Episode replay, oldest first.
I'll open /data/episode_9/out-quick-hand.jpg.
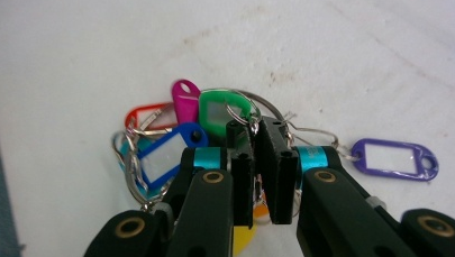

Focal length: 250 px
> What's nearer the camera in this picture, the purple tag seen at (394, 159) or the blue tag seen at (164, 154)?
The blue tag, I think.
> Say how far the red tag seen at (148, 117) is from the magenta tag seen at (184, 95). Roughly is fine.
Approximately 3 cm.
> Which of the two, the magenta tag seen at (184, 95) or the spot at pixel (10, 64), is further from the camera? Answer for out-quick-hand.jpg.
My answer is the spot at pixel (10, 64).
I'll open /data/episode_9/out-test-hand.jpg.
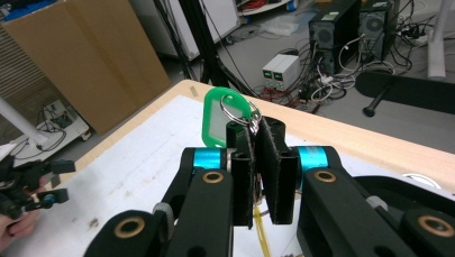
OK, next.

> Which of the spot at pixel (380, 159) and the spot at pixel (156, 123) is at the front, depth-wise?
The spot at pixel (380, 159) is closer to the camera.
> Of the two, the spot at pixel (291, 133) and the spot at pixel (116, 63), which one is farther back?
The spot at pixel (116, 63) is the farther one.
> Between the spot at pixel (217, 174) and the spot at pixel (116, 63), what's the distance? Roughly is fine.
Straight line: 194 cm.
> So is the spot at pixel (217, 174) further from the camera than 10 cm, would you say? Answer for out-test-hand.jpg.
No.
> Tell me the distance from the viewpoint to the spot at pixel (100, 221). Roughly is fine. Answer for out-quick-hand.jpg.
Looks like 13 cm.
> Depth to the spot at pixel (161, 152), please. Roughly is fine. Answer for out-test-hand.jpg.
Around 52 cm.
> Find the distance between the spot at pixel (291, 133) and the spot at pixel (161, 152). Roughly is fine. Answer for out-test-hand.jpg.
Straight line: 27 cm.
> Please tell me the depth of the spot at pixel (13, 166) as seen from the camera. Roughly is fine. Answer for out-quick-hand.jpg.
15 cm, roughly.
